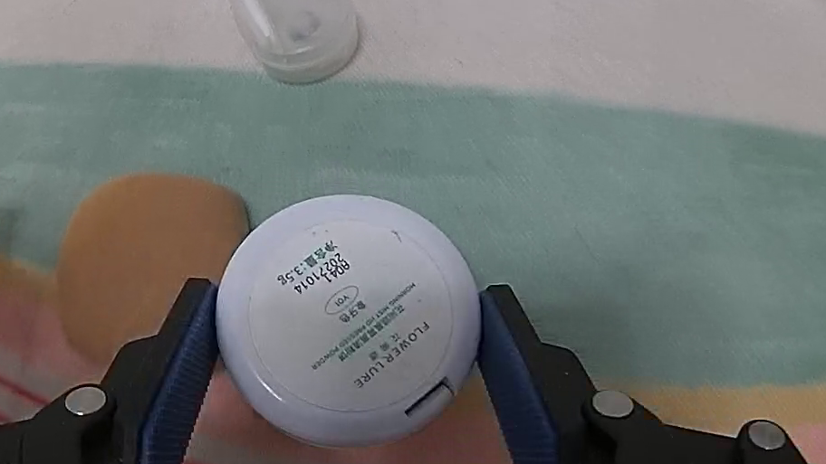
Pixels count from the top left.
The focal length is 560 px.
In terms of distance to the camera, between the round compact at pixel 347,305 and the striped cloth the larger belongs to the striped cloth.
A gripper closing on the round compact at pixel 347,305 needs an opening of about 5.5 cm.
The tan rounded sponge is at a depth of 15.4 cm.
